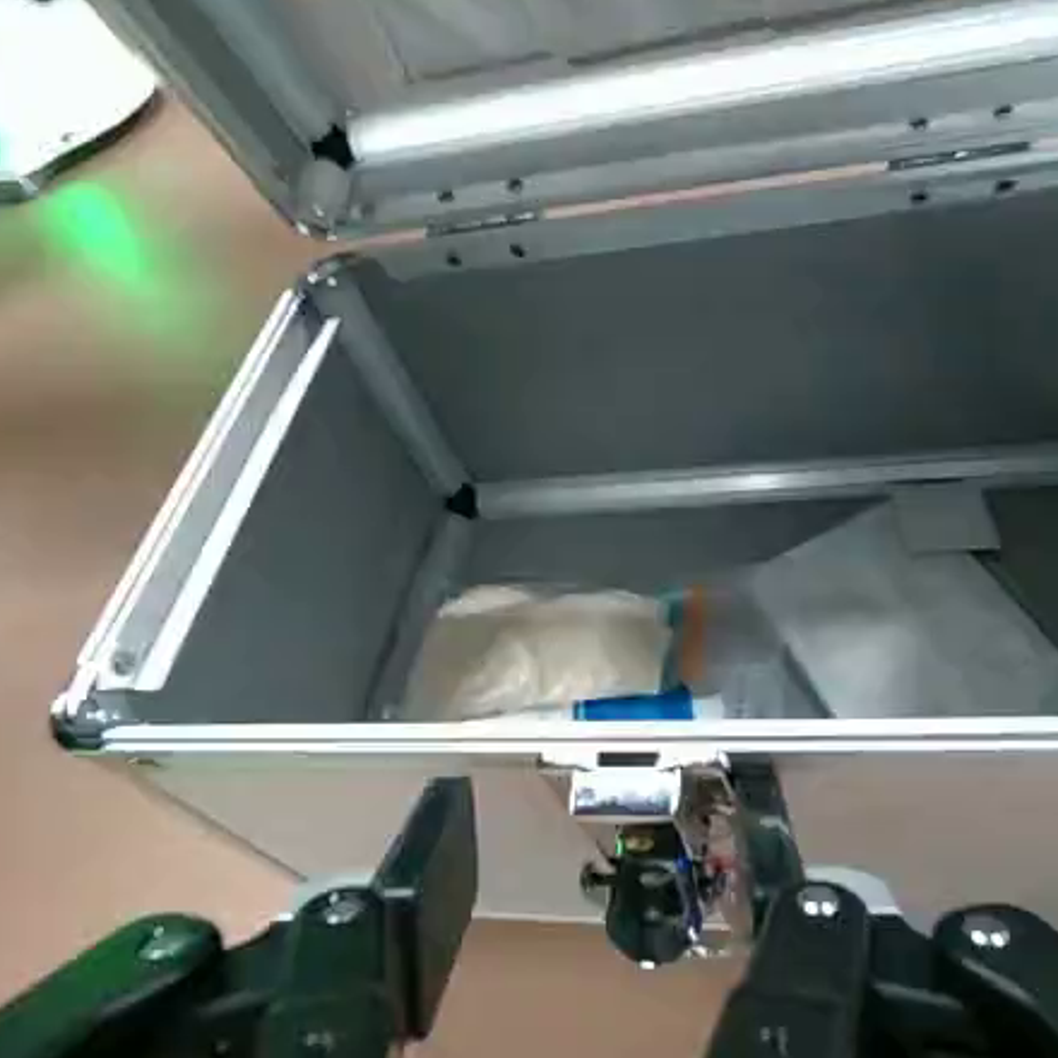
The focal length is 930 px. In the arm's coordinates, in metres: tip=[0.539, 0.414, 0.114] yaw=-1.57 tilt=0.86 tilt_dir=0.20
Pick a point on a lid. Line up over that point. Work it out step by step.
Lid: pixel (405, 68)
Going straight down, the gripper lands at: (606, 818)
Offset right in the image ≈ -0.054 m
Offset up in the image ≈ 0.204 m
Image right, in the arm's axes = (cos(yaw), sin(yaw)) = (cos(-1.57), sin(-1.57)) = (0.001, -1.000)
Image up, in the arm's axes = (-sin(yaw), cos(yaw)) = (1.000, 0.001)
Move = offset right · image right + offset up · image up = -0.054 · (0.001, -1.000) + 0.204 · (1.000, 0.001) = (0.204, 0.054) m
Goal = tip + move = (0.539, 0.414) + (0.204, 0.054) = (0.743, 0.468) m
Length of the move = √(0.204² + 0.054²) = 0.211 m
Lined up to begin with (within 0.02 m)? 0.211 ≥ 0.02, so no
